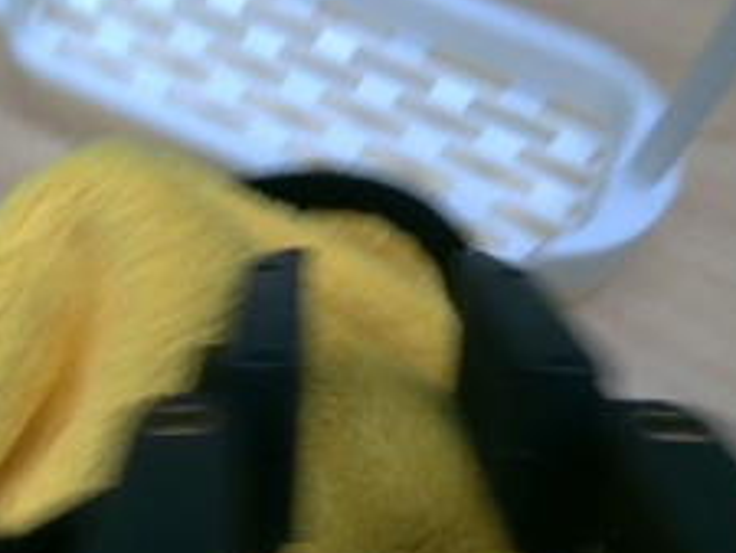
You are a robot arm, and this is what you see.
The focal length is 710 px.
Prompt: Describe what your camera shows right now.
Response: A fuzzy yellow cloth lies between your black gripper fingers and spreads out to the left. Beyond it is a white plastic basket or tray with rectangular slots and what looks like a handle at its right end, resting on a light wood-like surface. The picture is rather blurry.

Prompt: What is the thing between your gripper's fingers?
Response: A fuzzy yellow cloth is between your gripper's black fingers.

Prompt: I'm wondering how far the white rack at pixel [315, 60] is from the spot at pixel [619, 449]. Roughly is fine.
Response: 13 cm

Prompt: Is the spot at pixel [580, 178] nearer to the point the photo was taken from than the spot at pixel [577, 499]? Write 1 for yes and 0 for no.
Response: 0

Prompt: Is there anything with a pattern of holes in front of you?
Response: Yes, there is.

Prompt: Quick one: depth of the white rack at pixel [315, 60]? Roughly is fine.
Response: 18 cm

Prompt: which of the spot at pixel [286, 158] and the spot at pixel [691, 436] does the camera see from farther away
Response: the spot at pixel [286, 158]

